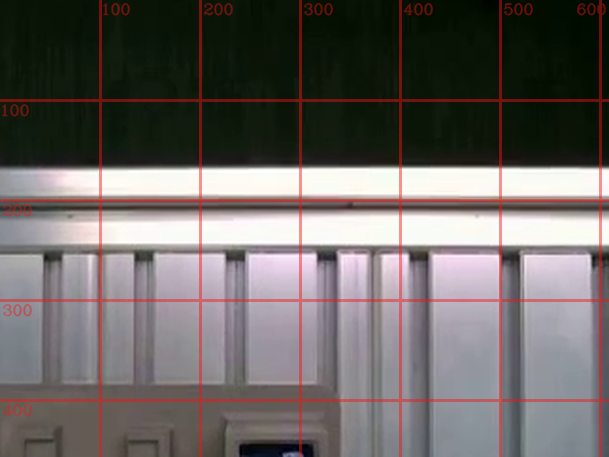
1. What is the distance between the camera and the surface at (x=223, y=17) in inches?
46.6 inches
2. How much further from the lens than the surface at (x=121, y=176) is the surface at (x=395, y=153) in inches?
33.6 inches
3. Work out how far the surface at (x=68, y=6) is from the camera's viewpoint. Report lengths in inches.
46.1 inches
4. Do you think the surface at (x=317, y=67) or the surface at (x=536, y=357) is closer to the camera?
the surface at (x=536, y=357)
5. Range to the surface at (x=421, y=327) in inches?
12.8 inches
